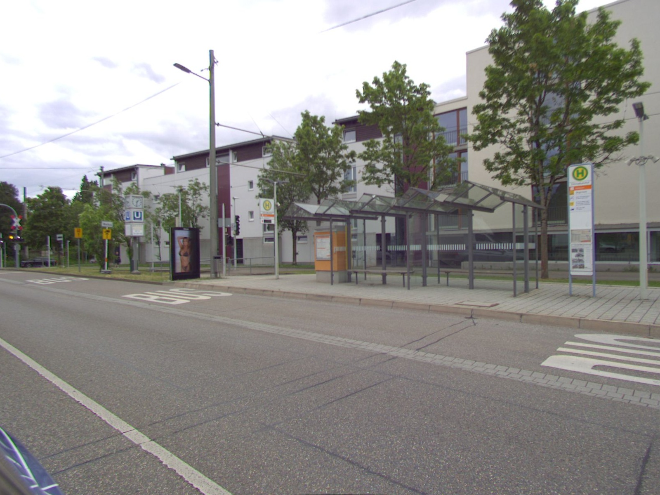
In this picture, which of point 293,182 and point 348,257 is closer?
point 348,257

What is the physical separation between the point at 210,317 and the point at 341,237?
5.94 m

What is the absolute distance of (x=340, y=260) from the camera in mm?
14409

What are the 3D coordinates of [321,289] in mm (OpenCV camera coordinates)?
(-263, 1279, 12972)

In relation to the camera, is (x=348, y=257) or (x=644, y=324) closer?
(x=644, y=324)

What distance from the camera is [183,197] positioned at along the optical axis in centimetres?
3845

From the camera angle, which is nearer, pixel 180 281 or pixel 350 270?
pixel 350 270

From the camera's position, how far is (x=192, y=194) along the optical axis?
1528 inches

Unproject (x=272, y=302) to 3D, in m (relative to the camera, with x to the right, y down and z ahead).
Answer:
(-1.61, 1.52, 11.72)

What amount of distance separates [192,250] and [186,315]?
32.2 ft

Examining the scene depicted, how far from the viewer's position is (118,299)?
561 inches

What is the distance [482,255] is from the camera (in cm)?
2455

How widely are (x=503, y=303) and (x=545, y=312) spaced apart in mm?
1208

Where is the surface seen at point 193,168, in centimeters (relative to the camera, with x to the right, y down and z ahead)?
(-1382, -773, 4202)

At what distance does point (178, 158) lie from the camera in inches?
1690

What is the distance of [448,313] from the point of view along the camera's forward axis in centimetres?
879

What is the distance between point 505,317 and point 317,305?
4.67 metres

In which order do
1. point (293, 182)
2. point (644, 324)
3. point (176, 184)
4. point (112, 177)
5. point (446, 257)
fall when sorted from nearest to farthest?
point (644, 324) < point (446, 257) < point (293, 182) < point (176, 184) < point (112, 177)

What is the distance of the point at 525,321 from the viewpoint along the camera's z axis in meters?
7.67

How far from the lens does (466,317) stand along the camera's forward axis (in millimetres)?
8423

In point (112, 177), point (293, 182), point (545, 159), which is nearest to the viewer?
point (545, 159)

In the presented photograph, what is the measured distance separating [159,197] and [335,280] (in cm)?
3727

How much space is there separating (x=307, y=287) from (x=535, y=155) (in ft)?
35.6
